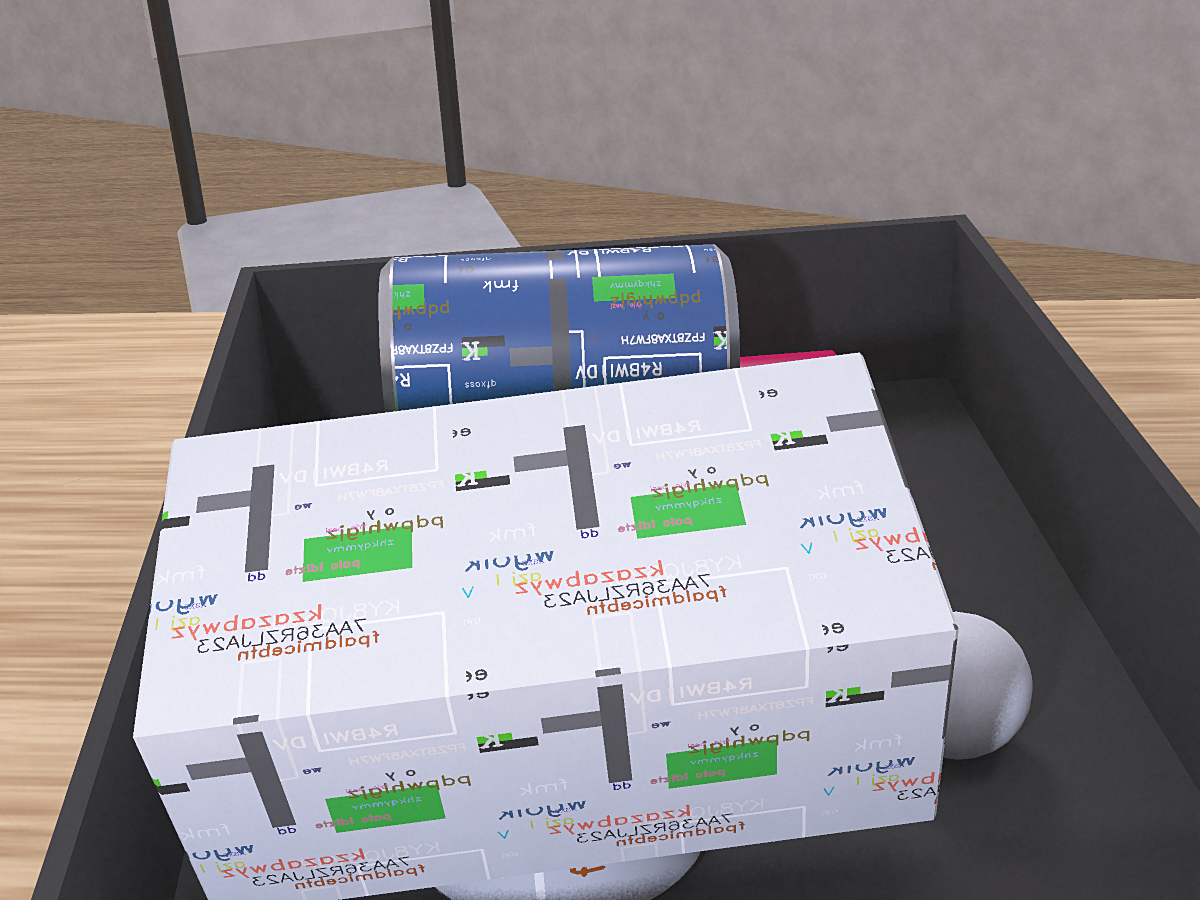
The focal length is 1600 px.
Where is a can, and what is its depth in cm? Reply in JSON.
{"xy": [551, 321], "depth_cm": 53.8}
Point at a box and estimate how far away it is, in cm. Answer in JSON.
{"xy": [543, 634], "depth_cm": 35.5}
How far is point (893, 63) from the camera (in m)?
3.259
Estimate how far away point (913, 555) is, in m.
0.363
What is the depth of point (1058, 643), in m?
0.521
